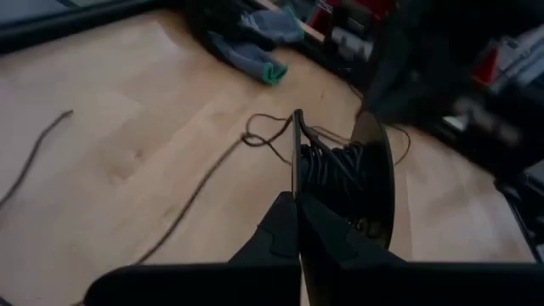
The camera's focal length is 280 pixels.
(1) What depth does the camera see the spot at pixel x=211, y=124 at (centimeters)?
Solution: 31.9cm
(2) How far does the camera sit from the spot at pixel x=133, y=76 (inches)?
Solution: 12.4in
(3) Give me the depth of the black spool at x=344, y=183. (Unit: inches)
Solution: 5.0in
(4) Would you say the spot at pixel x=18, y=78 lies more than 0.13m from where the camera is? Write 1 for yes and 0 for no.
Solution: 1
